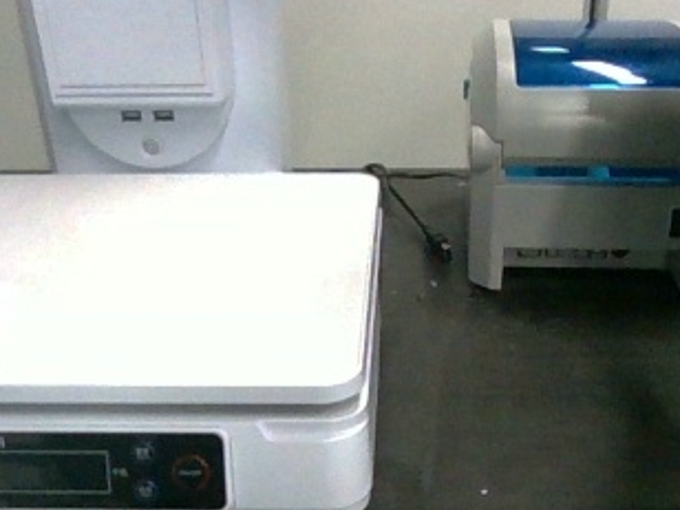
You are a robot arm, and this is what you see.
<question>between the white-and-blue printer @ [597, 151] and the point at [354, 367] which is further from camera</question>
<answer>It would be the white-and-blue printer @ [597, 151].</answer>
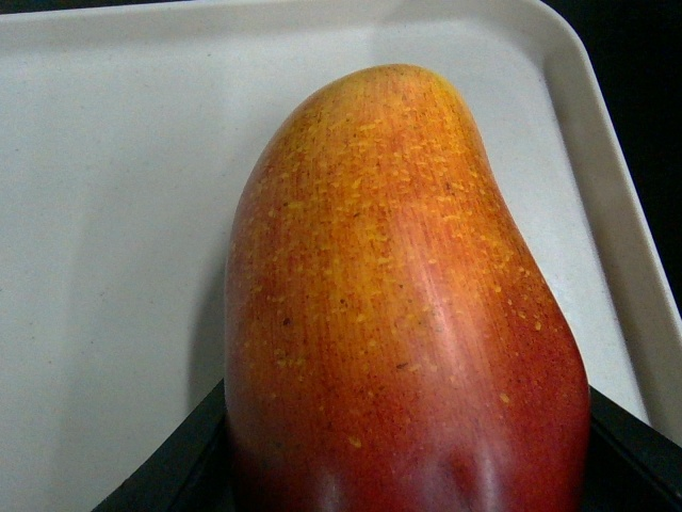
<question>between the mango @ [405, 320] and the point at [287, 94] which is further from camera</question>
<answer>It would be the point at [287, 94].</answer>
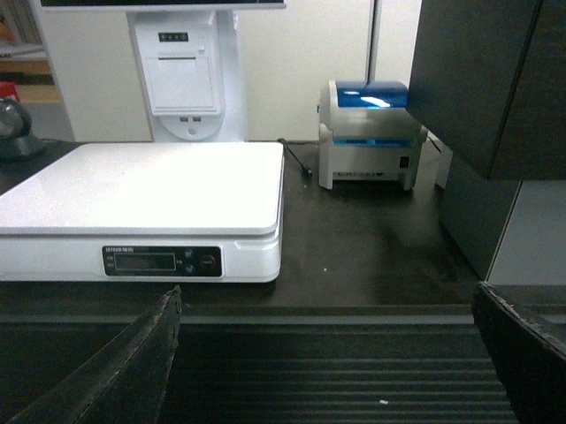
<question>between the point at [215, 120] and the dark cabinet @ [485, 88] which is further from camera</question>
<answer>It would be the point at [215, 120].</answer>
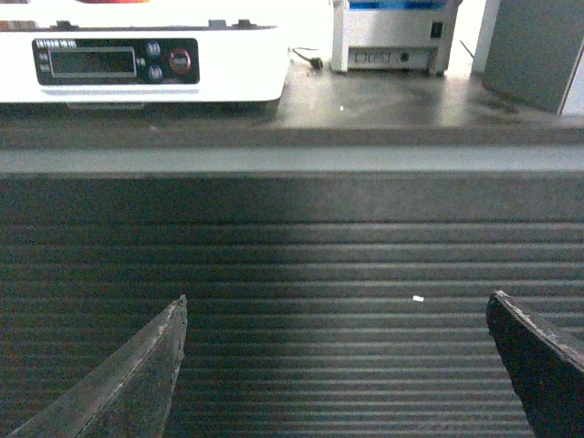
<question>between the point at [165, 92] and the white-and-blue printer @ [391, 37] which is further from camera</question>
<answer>It would be the white-and-blue printer @ [391, 37].</answer>
